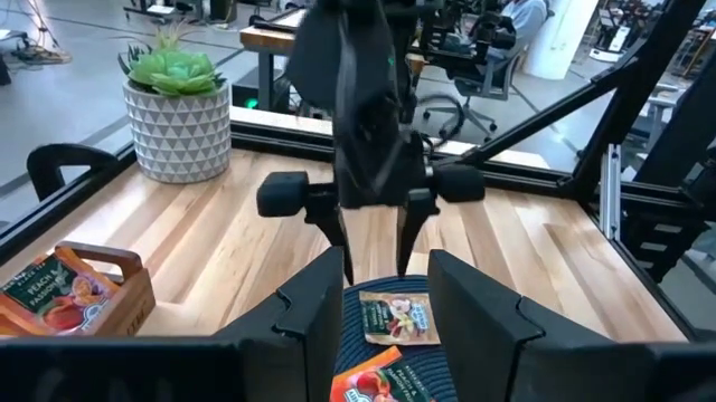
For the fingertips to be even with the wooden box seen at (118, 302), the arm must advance 0.146 meters.
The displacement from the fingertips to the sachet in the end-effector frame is 0.248 meters to the left, 0.102 meters down and 0.138 meters forward.
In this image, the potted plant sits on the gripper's left.
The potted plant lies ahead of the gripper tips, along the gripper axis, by 0.367 meters.
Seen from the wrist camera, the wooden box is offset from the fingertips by 0.205 meters to the left.
